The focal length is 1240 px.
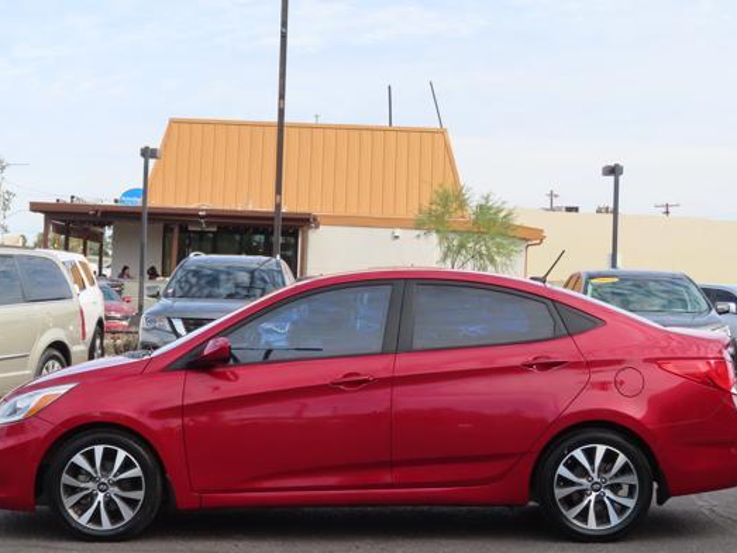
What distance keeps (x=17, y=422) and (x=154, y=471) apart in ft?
2.80

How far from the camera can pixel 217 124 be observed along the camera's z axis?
43.6 metres

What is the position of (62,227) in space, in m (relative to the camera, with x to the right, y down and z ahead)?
(-10.27, -1.63, 41.65)

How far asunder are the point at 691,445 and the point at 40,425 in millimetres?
3721

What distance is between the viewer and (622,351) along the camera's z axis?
7.20 m

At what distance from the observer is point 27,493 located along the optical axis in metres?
7.08

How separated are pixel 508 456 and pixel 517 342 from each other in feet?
2.17

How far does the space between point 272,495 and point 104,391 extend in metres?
1.12

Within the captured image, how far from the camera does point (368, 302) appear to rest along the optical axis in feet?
23.8

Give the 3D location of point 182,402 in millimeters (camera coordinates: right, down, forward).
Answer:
(-1046, 709, 6982)

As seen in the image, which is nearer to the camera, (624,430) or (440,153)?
(624,430)

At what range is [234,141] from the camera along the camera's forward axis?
43.3m

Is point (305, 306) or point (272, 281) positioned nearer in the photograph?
point (305, 306)

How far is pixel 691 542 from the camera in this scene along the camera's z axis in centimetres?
734

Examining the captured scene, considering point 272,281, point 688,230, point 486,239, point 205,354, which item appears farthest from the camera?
point 688,230

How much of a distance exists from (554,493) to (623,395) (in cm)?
68

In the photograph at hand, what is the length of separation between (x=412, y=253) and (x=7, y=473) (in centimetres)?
3144

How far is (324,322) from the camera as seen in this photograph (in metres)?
7.21

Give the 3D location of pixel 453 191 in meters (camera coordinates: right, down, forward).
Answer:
(2.69, -2.72, 39.61)

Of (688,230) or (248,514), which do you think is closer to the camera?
(248,514)

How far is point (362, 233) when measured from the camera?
38.7 meters

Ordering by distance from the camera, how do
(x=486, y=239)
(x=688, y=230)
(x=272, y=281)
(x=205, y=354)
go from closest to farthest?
(x=205, y=354), (x=272, y=281), (x=486, y=239), (x=688, y=230)

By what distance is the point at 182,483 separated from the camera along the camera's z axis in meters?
7.02
